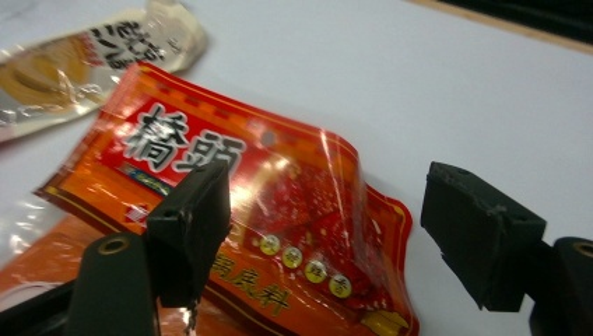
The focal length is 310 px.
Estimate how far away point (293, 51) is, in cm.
22.8
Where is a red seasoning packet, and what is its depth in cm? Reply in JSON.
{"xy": [308, 272], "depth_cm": 12.1}
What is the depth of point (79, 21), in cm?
25.3
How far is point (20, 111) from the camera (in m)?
0.176
